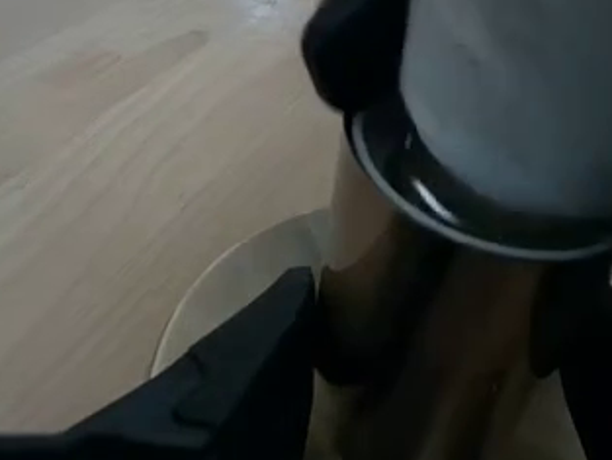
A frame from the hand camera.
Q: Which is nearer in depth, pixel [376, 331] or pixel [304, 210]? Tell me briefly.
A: Closer: pixel [376, 331]
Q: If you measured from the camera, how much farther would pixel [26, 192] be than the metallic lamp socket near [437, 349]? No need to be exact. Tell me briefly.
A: About 10 cm further away.
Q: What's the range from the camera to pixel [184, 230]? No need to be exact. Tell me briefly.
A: Estimated at 18 cm.
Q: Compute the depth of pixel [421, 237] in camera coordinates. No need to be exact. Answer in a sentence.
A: Its depth is about 7 cm.
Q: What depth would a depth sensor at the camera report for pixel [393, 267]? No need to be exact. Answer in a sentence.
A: It's 8 cm away.
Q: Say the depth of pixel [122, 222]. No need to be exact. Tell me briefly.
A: Roughly 18 cm.
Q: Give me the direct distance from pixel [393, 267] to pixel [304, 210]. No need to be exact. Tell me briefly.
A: 12 cm
